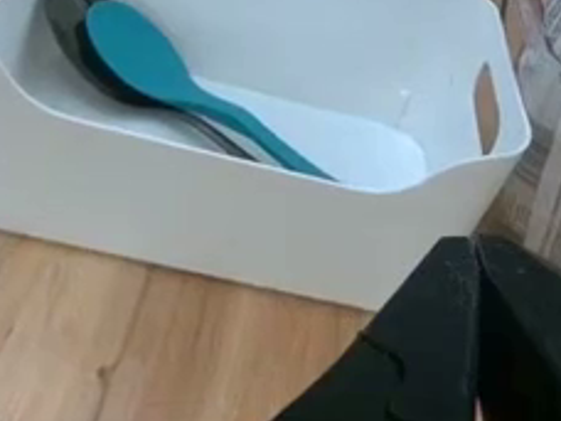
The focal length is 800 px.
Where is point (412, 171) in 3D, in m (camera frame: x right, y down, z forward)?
(0.064, -0.019, 0.378)

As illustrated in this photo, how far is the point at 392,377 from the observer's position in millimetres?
67

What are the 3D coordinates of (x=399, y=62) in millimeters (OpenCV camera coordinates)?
(58, -72, 379)

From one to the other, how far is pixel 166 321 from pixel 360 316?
0.234 feet

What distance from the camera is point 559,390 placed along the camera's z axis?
6.6 centimetres

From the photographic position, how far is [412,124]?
393 millimetres

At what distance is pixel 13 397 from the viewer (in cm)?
25.4

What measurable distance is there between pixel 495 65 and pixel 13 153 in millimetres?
179

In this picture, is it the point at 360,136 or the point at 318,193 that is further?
the point at 360,136

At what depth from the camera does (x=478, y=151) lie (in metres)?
0.30

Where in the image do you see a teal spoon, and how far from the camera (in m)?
(171, 84), 0.358 m

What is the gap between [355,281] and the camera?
0.29m

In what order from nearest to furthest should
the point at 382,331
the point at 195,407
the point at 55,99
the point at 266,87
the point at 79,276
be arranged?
the point at 382,331, the point at 195,407, the point at 79,276, the point at 55,99, the point at 266,87

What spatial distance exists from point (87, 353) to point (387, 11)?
19.9cm

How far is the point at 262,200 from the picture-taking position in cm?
27.2

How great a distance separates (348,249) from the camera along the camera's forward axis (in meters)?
0.28

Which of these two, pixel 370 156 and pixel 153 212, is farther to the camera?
pixel 370 156

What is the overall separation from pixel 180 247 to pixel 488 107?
12.8 centimetres
